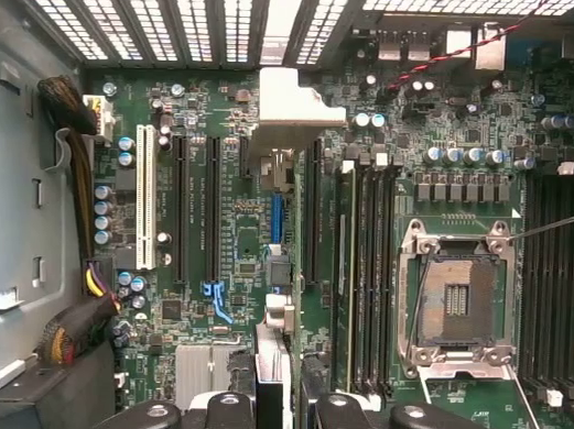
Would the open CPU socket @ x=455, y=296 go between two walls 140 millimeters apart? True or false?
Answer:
true
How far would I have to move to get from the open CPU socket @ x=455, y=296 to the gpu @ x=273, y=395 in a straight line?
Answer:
about 196 millimeters
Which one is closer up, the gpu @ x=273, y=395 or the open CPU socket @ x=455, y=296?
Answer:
the gpu
